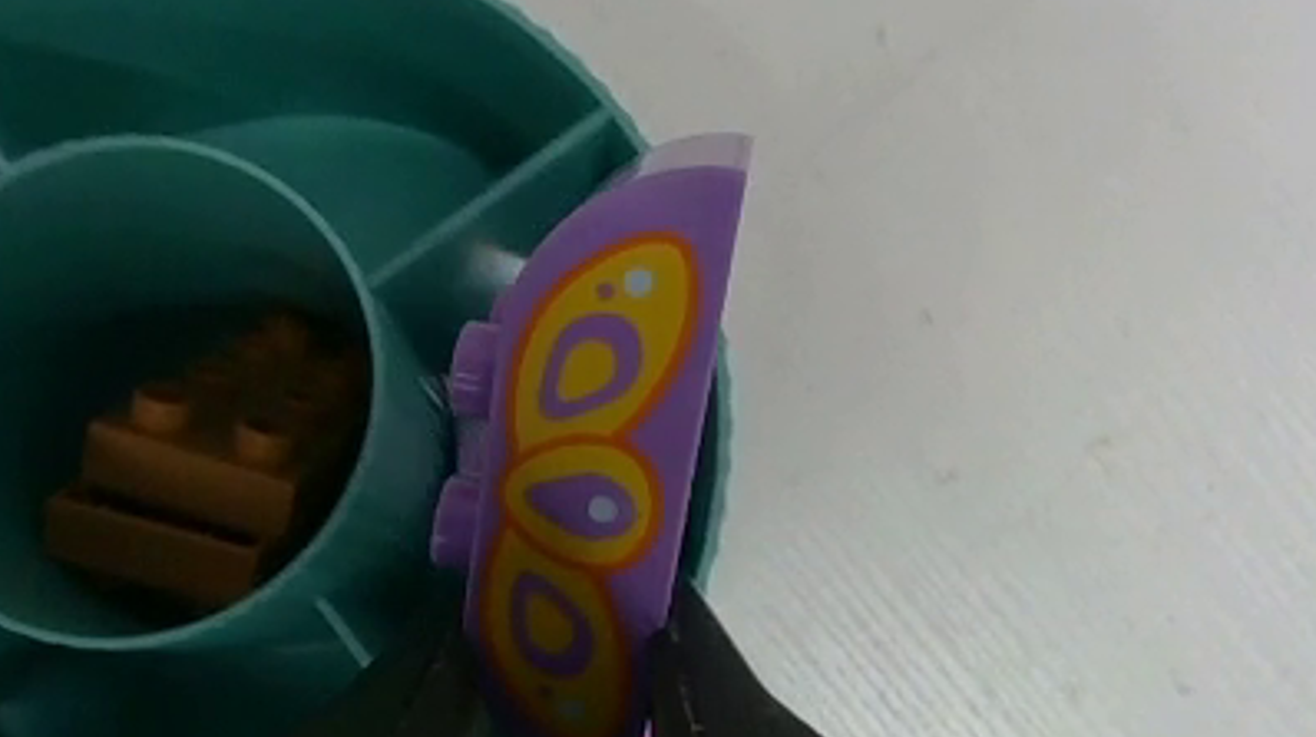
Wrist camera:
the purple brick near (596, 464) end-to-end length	2.1 inches
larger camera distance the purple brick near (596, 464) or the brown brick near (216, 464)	the brown brick
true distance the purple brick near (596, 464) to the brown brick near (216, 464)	3.2 inches
